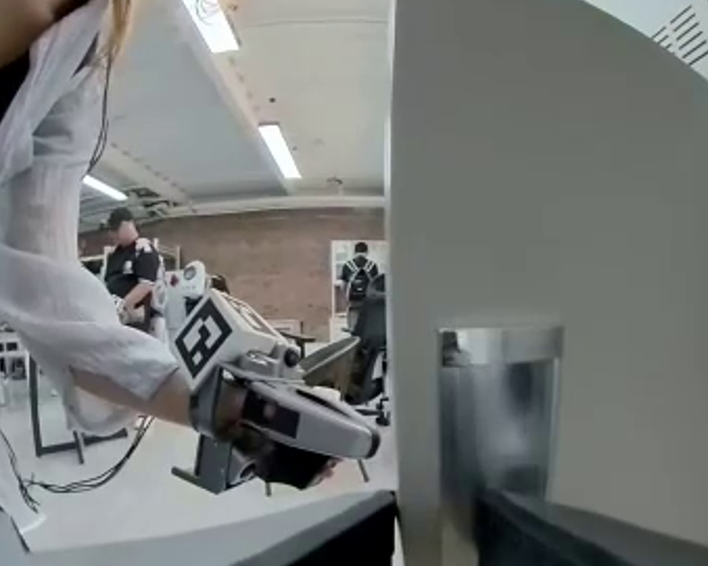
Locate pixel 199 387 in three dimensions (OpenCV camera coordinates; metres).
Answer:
(-0.125, 0.078, 0.240)

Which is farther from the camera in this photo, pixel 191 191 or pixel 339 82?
pixel 191 191

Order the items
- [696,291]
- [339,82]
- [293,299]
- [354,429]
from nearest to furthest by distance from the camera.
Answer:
[696,291] → [354,429] → [339,82] → [293,299]

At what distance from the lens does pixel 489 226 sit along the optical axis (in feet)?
0.31

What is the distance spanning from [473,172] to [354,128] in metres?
3.66

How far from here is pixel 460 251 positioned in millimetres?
96

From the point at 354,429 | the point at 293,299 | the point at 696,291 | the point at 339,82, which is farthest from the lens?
the point at 293,299

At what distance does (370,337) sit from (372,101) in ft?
7.73

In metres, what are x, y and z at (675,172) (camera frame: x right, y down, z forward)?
(0.118, -0.050, 0.081)

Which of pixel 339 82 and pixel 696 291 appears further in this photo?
pixel 339 82

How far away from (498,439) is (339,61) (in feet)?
9.96

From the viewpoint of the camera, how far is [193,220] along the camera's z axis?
16.634ft

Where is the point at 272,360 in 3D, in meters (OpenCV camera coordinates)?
(-0.074, 0.067, 0.282)

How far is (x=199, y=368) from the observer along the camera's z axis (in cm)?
24.6

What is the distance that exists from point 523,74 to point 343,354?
1342mm

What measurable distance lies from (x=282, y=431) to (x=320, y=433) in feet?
0.10

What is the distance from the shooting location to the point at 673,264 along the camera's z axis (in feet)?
0.25

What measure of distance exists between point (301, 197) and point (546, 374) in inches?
195.87

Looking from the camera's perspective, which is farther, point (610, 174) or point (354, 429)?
point (354, 429)

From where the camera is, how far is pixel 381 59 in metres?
2.40

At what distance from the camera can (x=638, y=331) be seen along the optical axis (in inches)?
3.07

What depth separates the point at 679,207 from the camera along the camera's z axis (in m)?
0.08

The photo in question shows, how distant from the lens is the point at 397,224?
10.2cm
